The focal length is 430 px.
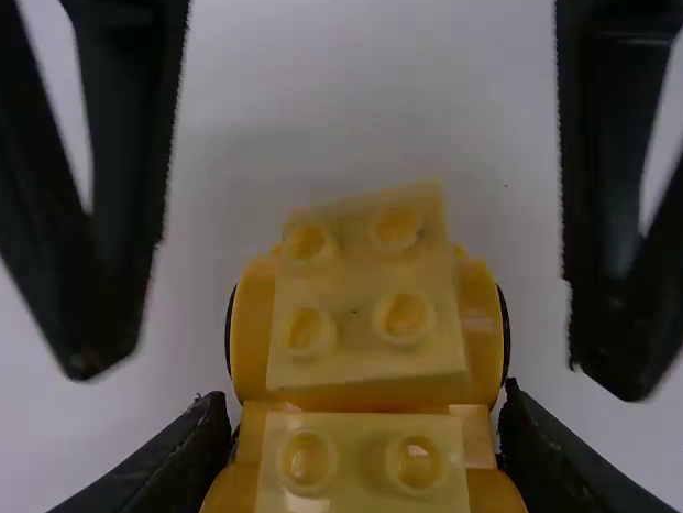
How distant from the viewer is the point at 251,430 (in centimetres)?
8.0

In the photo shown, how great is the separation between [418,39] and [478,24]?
0.03 meters

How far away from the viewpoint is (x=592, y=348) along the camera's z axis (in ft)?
0.22

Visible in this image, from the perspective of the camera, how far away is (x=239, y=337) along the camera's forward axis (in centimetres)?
8.4

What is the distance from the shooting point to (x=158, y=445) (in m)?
0.07

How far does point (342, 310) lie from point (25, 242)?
43 millimetres

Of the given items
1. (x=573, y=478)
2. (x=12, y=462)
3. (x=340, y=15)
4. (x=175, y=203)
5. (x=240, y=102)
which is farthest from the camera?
(x=340, y=15)

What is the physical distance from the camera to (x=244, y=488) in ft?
0.23

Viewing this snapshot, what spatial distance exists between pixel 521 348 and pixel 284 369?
2.90 inches

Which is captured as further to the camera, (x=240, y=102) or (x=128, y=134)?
(x=240, y=102)

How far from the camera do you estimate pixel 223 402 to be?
0.09 m

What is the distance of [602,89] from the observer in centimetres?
7.2

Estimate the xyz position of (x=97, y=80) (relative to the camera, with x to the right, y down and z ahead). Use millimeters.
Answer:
(-41, -30, 73)

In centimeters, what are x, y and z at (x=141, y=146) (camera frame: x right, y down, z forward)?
(-3.3, -1.8, 7.1)

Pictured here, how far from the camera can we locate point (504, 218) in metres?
0.14

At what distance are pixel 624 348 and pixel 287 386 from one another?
50 mm

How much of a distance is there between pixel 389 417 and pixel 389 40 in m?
0.18

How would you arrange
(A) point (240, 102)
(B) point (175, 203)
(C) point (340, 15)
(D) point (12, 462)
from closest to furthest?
(D) point (12, 462), (B) point (175, 203), (A) point (240, 102), (C) point (340, 15)

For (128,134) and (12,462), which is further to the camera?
(12,462)

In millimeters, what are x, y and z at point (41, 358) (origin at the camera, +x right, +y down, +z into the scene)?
(-82, 28, 118)

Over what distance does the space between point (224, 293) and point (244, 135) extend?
66mm

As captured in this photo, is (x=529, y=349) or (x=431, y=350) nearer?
(x=431, y=350)

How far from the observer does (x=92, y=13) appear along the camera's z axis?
0.08 metres
